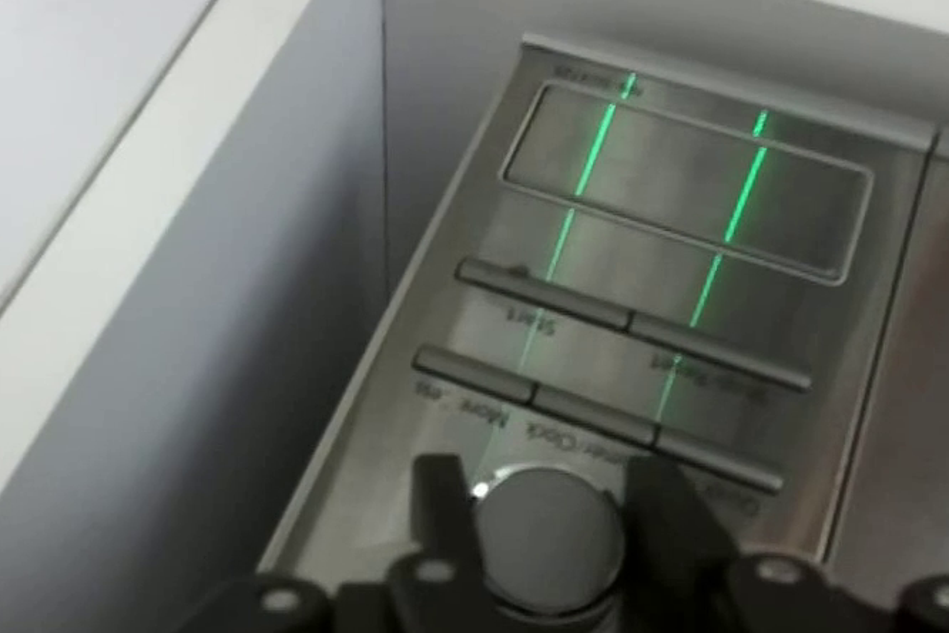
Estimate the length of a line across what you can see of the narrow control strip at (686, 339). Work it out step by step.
Real size ≈ 7.0 cm
Endpoints: (458, 265), (811, 381)
Apparent size = √((811 - 458)² + (381 - 265)²) = 372 px
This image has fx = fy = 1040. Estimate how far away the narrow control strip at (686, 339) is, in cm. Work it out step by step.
Distance = focal length × real size / apparent size = 1040 × 7.0 / 372 = 19.6 cm
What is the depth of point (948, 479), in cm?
18.6
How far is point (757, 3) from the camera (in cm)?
22.9
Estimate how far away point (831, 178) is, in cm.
21.6
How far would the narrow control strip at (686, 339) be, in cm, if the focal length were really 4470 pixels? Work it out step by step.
Distance = focal length × real size / apparent size = 4470 × 7.0 / 372 = 84.1 cm
